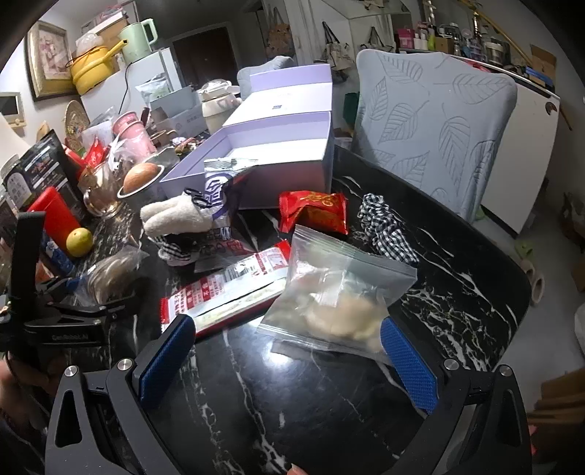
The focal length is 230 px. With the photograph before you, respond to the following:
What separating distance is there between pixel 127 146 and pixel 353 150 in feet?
1.963

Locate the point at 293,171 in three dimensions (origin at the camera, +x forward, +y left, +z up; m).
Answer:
(0.221, -0.005, 0.080)

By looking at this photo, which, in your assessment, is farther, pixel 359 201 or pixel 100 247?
pixel 100 247

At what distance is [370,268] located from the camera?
0.445 feet

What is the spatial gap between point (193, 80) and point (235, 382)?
161.14 inches

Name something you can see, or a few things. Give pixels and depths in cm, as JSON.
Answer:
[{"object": "zip bag", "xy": [340, 295], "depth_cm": 12.3}, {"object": "bench", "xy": [457, 292], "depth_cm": 14.5}]

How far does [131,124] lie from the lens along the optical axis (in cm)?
41.4

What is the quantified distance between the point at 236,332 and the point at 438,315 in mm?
157

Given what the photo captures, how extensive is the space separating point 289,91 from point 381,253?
1.589 feet

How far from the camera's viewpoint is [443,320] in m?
0.134

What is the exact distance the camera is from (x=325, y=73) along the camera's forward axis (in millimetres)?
449

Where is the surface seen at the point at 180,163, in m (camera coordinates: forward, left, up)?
(0.301, 0.166, 0.133)

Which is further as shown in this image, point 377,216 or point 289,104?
point 289,104

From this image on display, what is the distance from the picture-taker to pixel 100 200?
0.351 meters

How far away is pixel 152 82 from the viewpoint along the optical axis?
52.1 cm

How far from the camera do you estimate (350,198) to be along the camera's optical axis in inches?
9.87

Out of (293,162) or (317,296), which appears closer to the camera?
(317,296)

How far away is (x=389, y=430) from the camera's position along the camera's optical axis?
94mm
